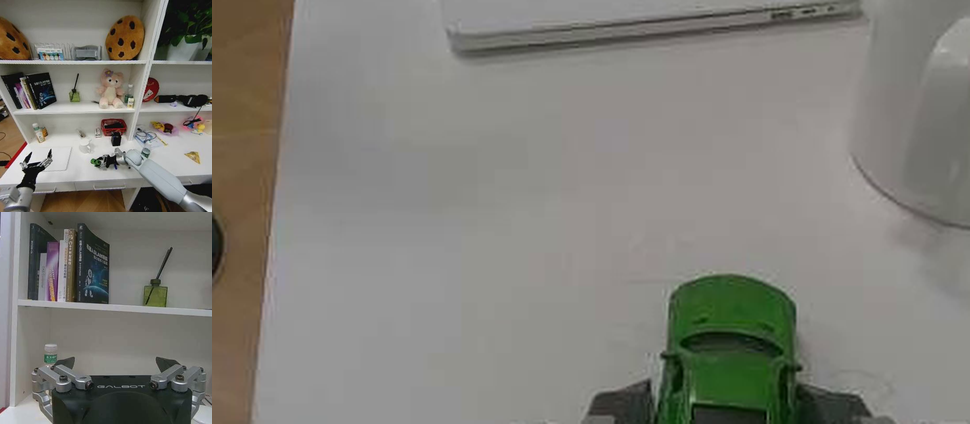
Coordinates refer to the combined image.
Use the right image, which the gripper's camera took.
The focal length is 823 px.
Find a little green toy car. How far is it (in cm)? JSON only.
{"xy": [732, 364], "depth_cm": 20.5}
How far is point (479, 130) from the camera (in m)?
0.323
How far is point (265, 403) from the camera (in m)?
0.218
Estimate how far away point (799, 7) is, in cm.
40.4
